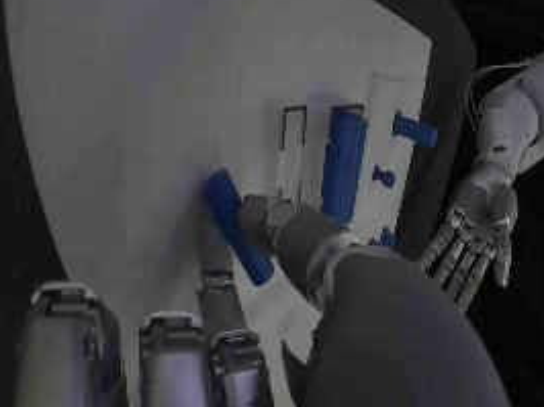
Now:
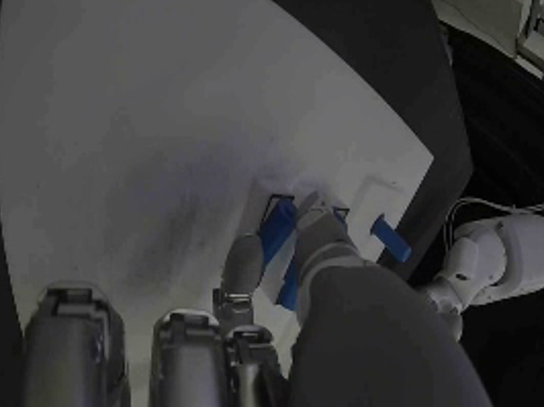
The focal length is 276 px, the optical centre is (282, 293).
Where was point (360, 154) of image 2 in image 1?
[358, 54]
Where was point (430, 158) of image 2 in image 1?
[428, 43]
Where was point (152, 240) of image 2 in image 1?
[187, 191]
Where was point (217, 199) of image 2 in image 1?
[237, 133]
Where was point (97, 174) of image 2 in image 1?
[121, 141]
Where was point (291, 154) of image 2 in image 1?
[292, 71]
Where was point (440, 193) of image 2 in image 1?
[451, 79]
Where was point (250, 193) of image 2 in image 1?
[265, 118]
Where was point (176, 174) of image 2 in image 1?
[193, 120]
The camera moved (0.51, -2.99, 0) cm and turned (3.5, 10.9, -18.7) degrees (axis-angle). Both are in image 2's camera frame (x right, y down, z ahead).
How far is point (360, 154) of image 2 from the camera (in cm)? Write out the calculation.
Match in image 1: (358, 54)
Lens distortion: too large to triangulate
Depth by eye ≈ 19.9 cm
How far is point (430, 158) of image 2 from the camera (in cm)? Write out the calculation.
Match in image 1: (428, 43)
Lens distortion: too large to triangulate
Depth by eye ≈ 31.2 cm
